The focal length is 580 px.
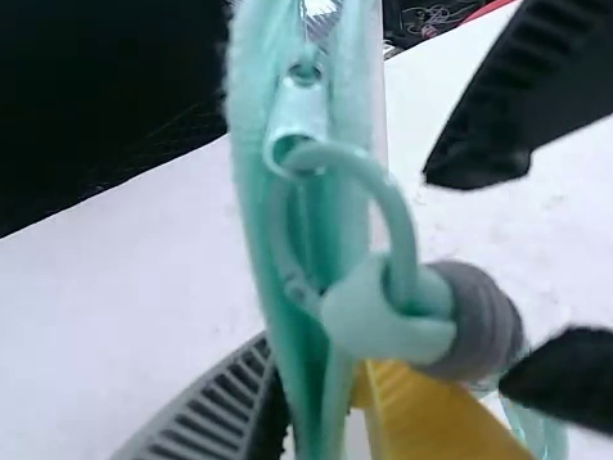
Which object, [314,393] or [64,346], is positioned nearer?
[314,393]

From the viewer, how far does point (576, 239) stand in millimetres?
344

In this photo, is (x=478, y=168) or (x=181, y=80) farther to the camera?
(x=181, y=80)

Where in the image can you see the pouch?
(307, 108)

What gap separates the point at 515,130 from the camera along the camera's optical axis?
100mm

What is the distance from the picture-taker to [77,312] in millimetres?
413

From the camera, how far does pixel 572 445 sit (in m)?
0.252

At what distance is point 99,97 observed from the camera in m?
0.728

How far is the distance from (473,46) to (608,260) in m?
0.312

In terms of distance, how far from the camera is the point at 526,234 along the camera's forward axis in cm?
35.9

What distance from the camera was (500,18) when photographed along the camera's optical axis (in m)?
0.597

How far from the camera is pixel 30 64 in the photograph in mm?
671

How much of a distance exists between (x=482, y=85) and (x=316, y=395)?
0.063 meters

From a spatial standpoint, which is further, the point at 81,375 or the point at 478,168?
the point at 81,375

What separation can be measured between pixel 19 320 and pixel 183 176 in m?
0.171

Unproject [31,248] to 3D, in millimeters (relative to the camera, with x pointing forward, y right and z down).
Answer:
(488, -222, 15)

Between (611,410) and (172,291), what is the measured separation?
357 mm

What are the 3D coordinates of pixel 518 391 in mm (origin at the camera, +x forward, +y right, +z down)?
(88, 33, 25)
